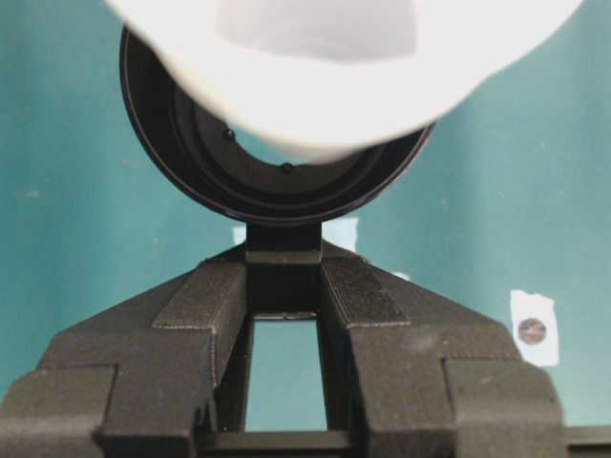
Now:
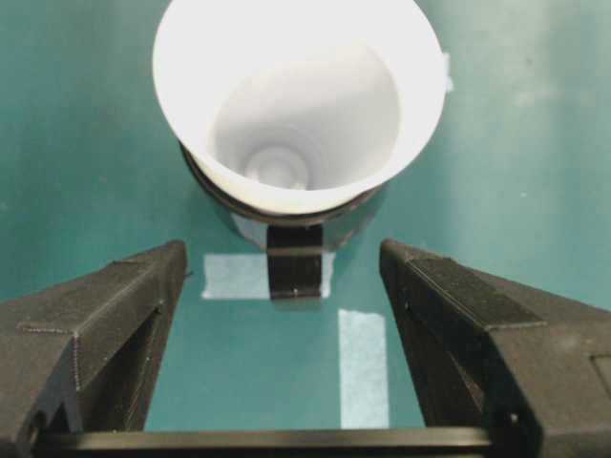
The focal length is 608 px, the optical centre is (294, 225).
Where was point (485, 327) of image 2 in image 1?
on the gripper
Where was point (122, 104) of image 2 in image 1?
[102, 84]
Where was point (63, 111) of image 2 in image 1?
[40, 97]
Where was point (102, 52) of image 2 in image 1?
[71, 24]
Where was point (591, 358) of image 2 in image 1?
on the gripper
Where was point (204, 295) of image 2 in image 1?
hidden
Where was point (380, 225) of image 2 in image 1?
[391, 200]
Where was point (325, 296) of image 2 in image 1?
hidden
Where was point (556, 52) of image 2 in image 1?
out of view
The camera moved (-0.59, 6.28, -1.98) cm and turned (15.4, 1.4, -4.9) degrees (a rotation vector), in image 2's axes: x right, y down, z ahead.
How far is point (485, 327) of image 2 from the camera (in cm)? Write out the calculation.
Match in image 1: it moves with the camera, so can't triangulate
Depth by eye ≈ 8.8 cm
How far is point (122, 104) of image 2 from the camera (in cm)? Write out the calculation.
Match in image 1: (102, 84)
Lens distortion: small
Without the rotation = (102, 84) rotated by (-15.4, -1.4, 4.9) degrees = (97, 233)
Parallax in y = 233 - 104 = 129 px
Pixels from centre = 233 - 225 = 8 px
Depth = (focal length * move down - pixels from centre * move ahead) / parallax = (608 * 6.28 - 8 * (-1.98)) / 129 = (3818.24 - (-15.84)) / 129 = 3834.08 / 129 = 29.7 cm
